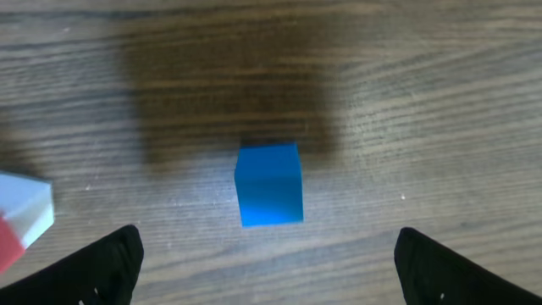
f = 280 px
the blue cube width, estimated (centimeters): 2.5
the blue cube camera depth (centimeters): 10.8
